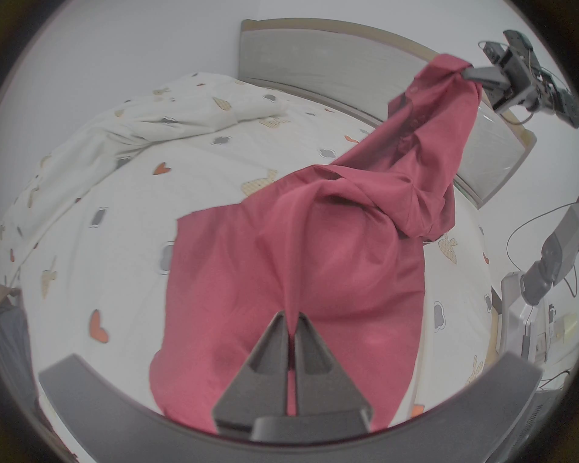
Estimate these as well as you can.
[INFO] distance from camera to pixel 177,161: 246 millimetres.
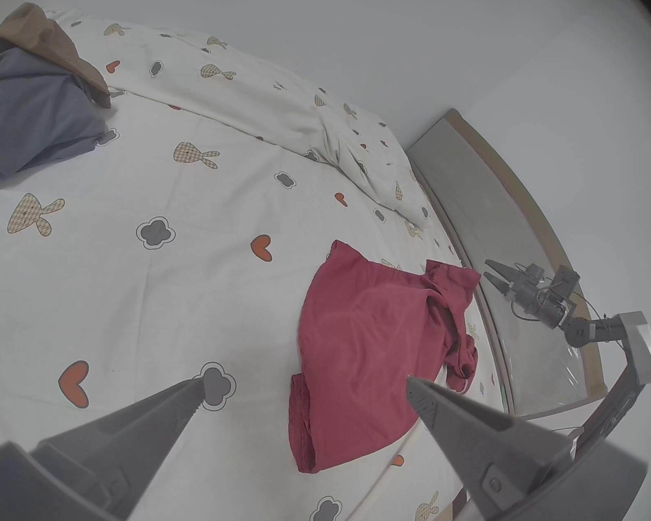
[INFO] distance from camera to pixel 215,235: 264 millimetres.
